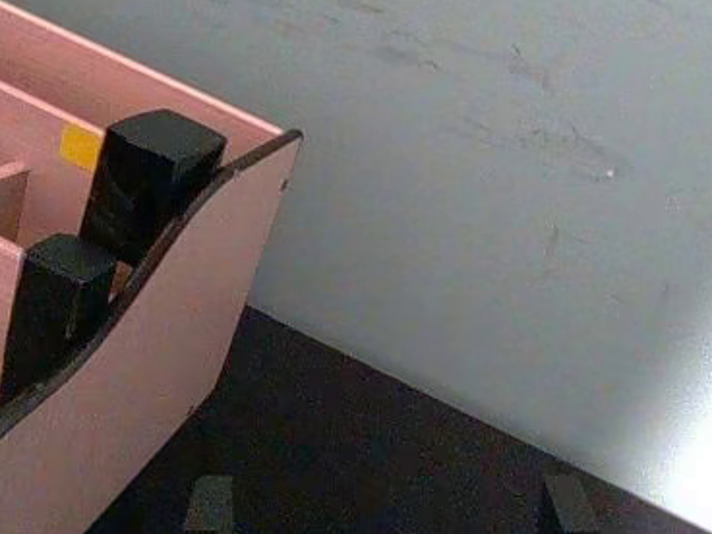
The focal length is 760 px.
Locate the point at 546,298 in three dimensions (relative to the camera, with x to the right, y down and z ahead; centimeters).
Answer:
(10.2, 1.7, 41.0)

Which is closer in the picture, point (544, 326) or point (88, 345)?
point (88, 345)

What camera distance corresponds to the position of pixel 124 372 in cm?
24.0

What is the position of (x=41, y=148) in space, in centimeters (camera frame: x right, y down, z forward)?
(-11.7, -4.5, 28.2)

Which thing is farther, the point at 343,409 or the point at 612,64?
the point at 343,409

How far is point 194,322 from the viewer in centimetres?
28.6

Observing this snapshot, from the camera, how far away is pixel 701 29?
344 millimetres

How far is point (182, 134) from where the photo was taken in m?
0.242

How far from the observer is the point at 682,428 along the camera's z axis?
1.361 ft

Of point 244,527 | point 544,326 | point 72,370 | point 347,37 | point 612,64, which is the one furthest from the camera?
point 544,326

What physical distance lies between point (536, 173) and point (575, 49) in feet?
0.207

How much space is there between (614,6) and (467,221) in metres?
0.127

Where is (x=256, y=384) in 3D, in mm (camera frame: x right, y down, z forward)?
(-50, 59, 385)

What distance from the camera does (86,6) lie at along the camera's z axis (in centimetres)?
42.3

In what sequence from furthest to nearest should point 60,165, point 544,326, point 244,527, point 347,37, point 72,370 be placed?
point 544,326 → point 347,37 → point 244,527 → point 60,165 → point 72,370

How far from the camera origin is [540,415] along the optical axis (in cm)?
43.6

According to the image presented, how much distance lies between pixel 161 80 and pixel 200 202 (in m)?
0.105

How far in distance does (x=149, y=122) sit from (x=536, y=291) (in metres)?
0.242

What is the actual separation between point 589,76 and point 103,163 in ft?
0.783

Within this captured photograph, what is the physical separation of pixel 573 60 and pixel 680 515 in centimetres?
26.2

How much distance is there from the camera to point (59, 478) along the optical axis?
229mm

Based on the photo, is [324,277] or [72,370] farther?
[324,277]

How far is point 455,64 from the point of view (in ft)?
1.245
